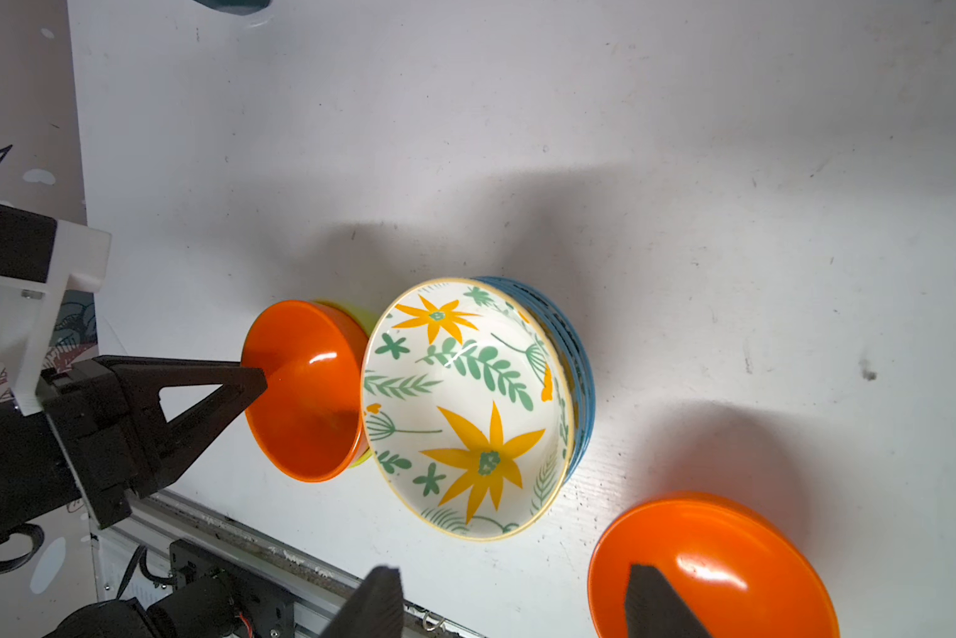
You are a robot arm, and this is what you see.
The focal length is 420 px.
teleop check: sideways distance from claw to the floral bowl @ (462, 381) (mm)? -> 31 to the left
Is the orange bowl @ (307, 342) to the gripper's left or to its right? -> left
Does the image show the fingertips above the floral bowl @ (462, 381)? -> no
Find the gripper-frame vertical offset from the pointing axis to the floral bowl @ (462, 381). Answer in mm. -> 43 down
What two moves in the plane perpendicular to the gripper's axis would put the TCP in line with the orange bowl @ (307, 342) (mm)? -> 151 to the left, 46 down
